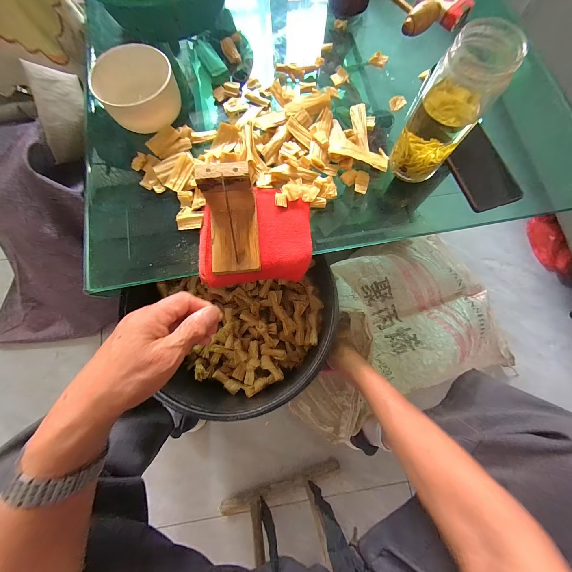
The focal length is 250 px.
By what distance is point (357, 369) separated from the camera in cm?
41.5

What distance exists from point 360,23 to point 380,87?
10.8 cm

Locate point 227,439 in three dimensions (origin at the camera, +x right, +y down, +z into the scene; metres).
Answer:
(-0.161, 0.422, 0.676)

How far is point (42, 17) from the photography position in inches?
18.42

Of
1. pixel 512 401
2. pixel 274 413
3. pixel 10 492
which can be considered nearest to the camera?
pixel 10 492

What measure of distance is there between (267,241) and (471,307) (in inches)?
22.19

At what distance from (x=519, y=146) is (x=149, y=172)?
651mm

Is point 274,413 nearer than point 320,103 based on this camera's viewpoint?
No

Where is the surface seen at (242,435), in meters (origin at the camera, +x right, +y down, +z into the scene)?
(-0.121, 0.414, 0.682)

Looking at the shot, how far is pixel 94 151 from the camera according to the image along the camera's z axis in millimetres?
399

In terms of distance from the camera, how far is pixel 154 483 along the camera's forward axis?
1.951ft

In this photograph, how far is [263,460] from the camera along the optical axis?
664 millimetres

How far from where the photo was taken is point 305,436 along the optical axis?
67.7 centimetres

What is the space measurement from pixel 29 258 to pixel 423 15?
35.63 inches

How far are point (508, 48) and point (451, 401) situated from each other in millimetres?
487

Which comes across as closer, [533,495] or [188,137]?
[533,495]

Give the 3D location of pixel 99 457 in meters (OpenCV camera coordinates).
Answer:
(-0.157, 0.145, 0.208)

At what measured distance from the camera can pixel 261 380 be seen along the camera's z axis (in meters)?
0.440

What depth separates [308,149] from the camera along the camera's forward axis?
0.361 meters

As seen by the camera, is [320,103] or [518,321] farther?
[518,321]

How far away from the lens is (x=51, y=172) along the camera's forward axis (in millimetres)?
437

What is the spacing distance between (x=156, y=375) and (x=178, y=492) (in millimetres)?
618

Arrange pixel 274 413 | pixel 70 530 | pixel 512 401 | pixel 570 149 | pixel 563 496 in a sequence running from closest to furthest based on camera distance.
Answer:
pixel 70 530
pixel 563 496
pixel 512 401
pixel 570 149
pixel 274 413
